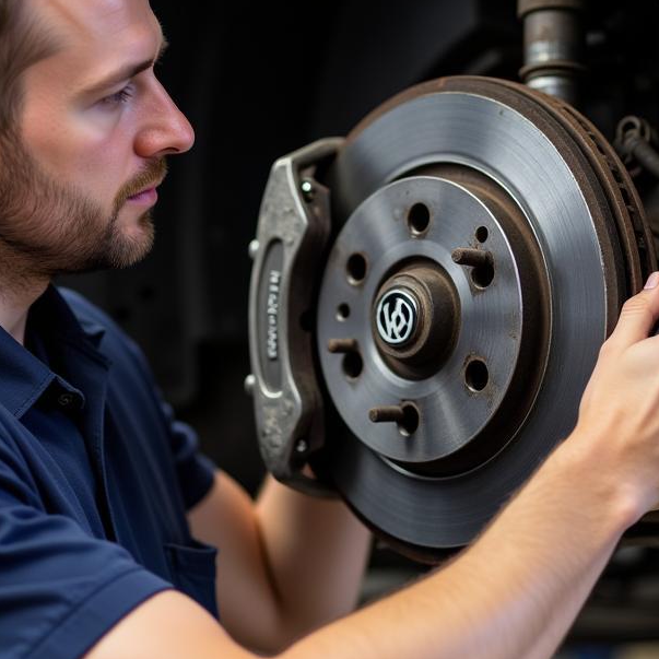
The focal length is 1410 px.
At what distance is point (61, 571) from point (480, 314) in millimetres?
326

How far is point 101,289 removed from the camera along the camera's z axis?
1.27 metres

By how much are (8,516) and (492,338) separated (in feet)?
1.09

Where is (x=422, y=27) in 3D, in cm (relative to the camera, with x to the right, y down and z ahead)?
(8, -26, 120)

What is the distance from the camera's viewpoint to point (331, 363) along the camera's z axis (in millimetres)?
1020

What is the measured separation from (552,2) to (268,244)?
27 cm

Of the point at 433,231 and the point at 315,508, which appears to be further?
the point at 315,508

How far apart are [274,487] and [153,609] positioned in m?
0.51

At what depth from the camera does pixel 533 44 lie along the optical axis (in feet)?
3.33

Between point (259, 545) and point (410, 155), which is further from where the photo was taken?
point (259, 545)

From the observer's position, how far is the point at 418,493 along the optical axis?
100 centimetres

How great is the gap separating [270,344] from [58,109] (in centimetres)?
25

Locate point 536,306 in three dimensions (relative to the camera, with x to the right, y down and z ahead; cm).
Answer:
(13, -1, 90)

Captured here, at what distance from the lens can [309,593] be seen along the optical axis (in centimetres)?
125

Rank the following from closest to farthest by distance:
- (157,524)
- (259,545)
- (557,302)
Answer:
(557,302) < (157,524) < (259,545)

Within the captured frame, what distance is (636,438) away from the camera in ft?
2.63

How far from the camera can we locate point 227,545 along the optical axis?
124 centimetres

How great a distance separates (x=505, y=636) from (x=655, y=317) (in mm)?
223

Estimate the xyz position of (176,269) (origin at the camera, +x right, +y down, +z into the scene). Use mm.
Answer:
(-144, -56, 1319)

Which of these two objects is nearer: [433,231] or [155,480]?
[433,231]

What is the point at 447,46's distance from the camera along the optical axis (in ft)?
3.87

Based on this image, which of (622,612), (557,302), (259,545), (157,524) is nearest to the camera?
(557,302)

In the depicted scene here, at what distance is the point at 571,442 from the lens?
816mm
